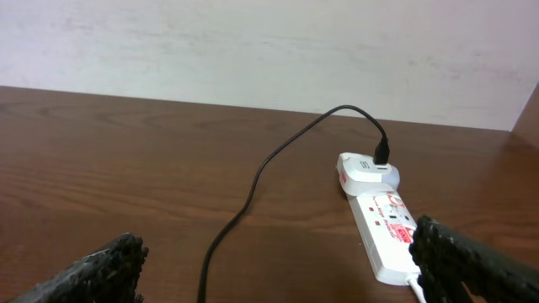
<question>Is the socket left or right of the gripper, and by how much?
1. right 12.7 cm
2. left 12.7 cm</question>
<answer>1.</answer>
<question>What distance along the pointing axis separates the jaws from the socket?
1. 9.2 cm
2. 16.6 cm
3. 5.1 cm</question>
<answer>2.</answer>
